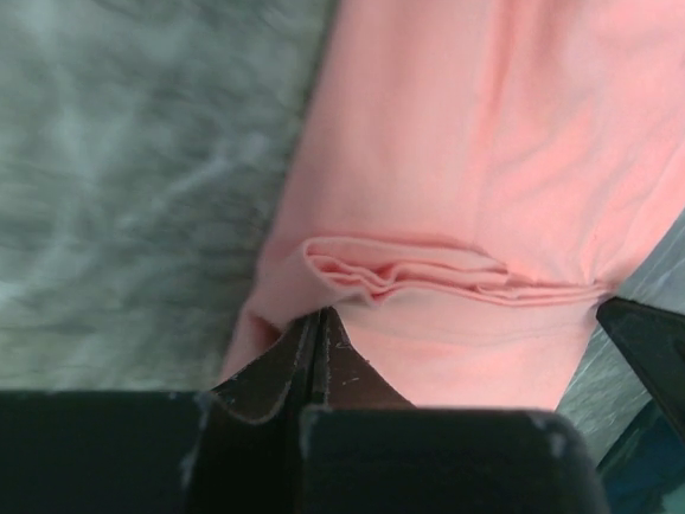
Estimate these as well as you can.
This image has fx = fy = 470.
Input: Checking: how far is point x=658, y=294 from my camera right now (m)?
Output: 0.324 m
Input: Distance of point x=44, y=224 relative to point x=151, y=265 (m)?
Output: 0.026 m
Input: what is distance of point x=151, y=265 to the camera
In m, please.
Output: 0.120 m
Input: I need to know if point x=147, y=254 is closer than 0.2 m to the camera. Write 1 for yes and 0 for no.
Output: 1
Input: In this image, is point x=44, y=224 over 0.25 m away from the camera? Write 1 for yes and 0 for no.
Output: 0
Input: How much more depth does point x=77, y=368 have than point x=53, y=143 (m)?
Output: 0.028 m
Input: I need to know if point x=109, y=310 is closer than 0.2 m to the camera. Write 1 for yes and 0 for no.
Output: 1
